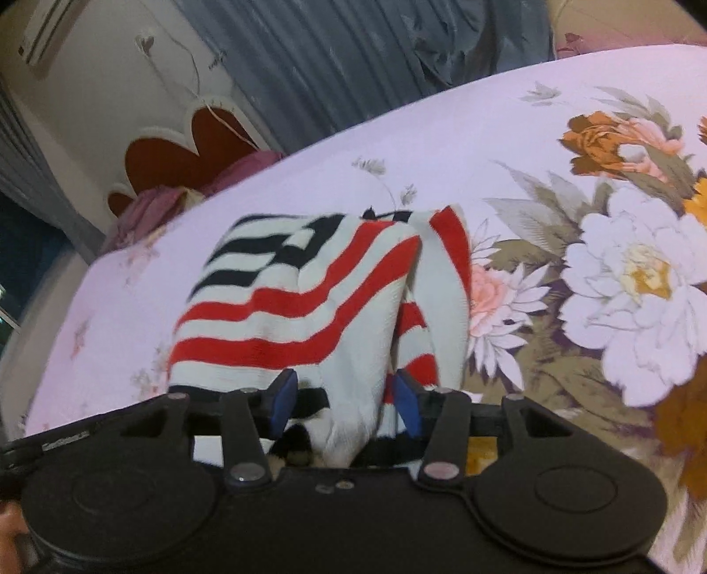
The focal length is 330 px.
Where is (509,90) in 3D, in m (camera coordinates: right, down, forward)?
(0.202, -0.262, 0.312)

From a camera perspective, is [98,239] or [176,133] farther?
[98,239]

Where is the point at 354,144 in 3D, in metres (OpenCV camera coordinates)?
(0.009, -0.211, 0.410)

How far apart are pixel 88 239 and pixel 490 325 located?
2.567m

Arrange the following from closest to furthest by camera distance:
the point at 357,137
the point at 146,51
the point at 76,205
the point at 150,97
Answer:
the point at 357,137 < the point at 146,51 < the point at 150,97 < the point at 76,205

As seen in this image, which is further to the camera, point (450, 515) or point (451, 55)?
point (451, 55)

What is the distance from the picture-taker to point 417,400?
0.332 feet

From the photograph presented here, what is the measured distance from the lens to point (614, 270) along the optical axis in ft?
0.491

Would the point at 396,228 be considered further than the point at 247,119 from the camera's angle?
No

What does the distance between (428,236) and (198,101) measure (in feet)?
5.786

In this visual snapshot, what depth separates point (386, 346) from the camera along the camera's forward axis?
0.157 meters

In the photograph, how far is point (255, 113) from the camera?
141.8cm

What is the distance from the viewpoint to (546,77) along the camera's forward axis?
293 mm

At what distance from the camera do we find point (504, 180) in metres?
0.239

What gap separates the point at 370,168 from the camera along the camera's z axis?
35.2 centimetres

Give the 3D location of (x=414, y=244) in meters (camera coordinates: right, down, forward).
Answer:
(0.040, -0.033, 0.193)

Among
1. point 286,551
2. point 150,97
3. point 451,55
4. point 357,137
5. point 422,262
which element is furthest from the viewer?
point 150,97

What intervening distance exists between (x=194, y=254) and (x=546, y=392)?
1.578 ft

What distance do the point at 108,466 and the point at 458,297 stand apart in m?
0.183

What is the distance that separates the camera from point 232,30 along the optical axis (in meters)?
1.030

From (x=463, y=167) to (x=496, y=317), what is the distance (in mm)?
164

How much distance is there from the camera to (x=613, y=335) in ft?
0.437

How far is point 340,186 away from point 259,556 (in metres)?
0.366
